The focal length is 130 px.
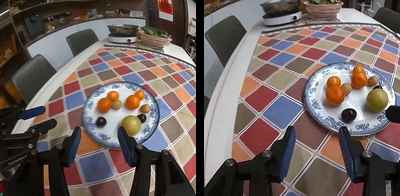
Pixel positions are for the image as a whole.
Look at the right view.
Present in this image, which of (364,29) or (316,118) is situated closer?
(316,118)

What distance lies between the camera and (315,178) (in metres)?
0.184

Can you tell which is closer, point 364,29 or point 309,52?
point 309,52

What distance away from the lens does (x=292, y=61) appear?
398 millimetres

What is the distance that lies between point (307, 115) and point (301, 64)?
0.584 feet

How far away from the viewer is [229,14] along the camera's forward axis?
114.9 cm

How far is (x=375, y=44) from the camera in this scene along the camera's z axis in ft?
1.446

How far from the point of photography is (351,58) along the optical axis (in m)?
0.379

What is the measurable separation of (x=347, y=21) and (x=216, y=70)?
1142mm

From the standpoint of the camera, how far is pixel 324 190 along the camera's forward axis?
167 millimetres

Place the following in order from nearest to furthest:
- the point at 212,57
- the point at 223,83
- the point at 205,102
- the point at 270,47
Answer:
the point at 223,83, the point at 270,47, the point at 205,102, the point at 212,57

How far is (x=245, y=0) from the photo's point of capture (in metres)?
1.297

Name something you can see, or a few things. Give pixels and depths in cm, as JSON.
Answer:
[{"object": "blue-patterned plate", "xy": [312, 101], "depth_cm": 27.3}, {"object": "tiled worktop", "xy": [281, 80], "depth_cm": 34.5}]

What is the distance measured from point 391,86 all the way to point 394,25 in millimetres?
649

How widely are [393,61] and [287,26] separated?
1.835 ft

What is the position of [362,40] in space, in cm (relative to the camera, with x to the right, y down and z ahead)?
(24.9, -24.4, 46.4)

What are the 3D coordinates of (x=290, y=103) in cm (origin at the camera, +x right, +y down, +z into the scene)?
(-2.5, 1.2, 29.2)

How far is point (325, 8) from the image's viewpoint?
57.7 cm
